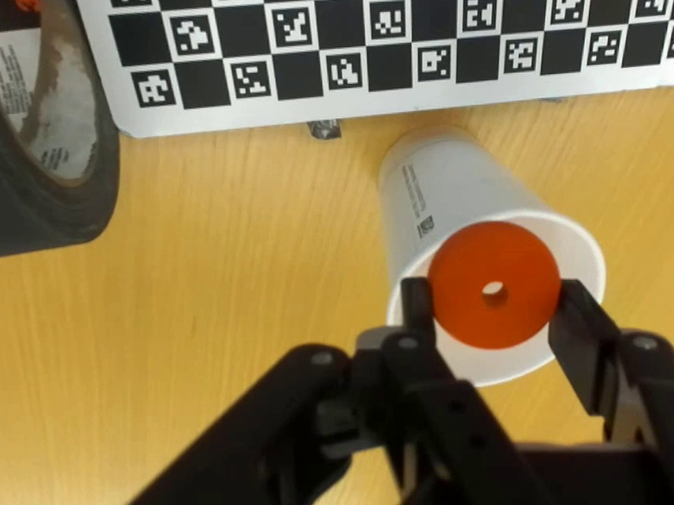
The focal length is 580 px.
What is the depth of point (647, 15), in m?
0.260
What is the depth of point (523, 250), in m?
0.168
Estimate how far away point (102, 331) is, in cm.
33.0
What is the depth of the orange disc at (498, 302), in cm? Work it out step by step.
Physical size ≈ 3.8 cm
Endpoints: (484, 222), (506, 348)
Apparent size = √((506 − 484)² + (348 − 222)²) = 128 px
Distance = focal length × physical size / apparent size = 580 × 3.8 / 128 = 17.2 cm
